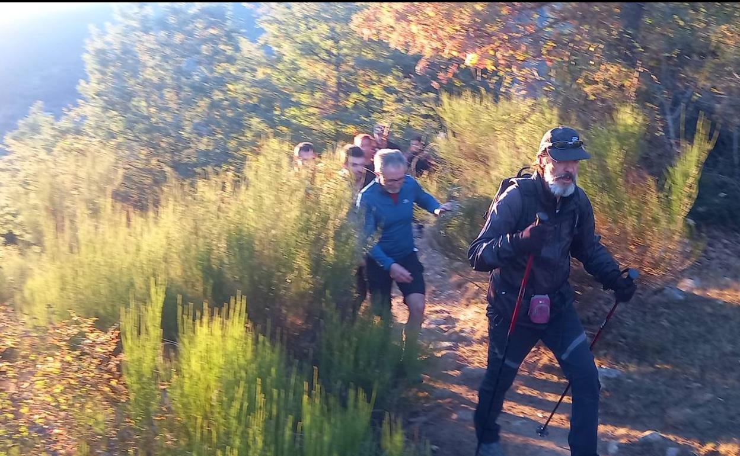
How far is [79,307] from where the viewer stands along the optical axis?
4.29 metres

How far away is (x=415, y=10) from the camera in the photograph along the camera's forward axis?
7.46 metres

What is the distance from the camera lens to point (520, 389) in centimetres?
503

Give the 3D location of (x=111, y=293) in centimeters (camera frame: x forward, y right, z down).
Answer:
(436, -174, 44)

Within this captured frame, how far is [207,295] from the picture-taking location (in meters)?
4.48

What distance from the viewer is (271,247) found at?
183 inches

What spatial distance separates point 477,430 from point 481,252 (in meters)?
1.18

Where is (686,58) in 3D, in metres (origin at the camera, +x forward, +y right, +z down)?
(6.32, 3.10, -1.66)

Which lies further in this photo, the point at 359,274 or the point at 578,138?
the point at 359,274

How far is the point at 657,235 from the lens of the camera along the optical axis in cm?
532

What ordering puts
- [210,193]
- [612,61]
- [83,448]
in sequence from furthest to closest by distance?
[612,61], [210,193], [83,448]

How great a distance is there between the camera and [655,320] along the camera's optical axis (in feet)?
18.3

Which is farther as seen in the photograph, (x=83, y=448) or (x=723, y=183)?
(x=723, y=183)

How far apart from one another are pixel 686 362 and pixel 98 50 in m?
22.6

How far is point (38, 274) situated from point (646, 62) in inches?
227

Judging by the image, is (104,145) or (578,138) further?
(104,145)

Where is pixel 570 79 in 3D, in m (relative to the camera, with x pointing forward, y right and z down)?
(6.64, 2.06, -1.53)

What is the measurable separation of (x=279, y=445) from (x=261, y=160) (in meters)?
2.82

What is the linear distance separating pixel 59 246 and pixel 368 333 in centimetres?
239

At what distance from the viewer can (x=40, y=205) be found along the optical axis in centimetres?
740

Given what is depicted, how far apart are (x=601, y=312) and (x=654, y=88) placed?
239 cm

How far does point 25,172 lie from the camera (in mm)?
8930

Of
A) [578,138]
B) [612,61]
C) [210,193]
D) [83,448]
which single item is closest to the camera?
[83,448]
